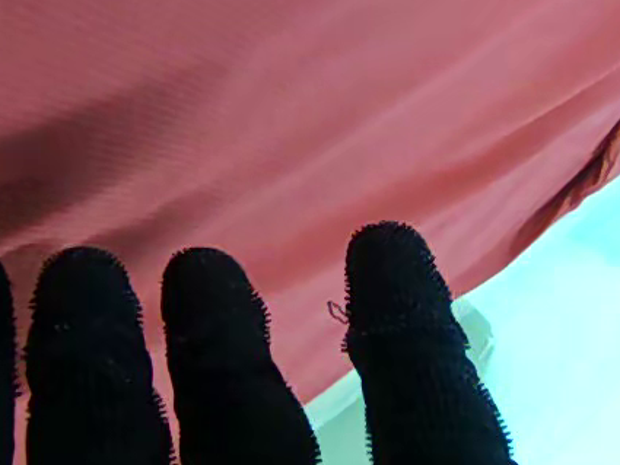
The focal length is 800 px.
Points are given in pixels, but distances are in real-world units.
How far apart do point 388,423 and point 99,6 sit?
0.258 ft

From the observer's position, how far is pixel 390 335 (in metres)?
0.123

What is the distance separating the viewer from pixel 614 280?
2.238ft

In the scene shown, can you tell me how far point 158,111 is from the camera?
0.156 meters

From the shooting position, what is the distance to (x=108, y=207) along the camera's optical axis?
16.7 cm

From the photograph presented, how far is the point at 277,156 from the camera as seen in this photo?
20.5 centimetres

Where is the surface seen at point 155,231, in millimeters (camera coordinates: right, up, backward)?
(-37, 0, -188)

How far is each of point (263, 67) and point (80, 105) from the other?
1.80 inches

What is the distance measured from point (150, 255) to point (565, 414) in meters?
0.466

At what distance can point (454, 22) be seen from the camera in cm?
22.3

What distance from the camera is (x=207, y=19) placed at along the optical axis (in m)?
0.147

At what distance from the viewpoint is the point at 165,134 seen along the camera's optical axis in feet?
0.536

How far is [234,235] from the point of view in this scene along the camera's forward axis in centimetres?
21.9

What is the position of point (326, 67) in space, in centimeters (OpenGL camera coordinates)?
(0.4, 3.9, -19.1)

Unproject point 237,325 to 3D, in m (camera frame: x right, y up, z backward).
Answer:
(-0.012, -0.015, -0.127)

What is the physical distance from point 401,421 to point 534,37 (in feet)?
0.645
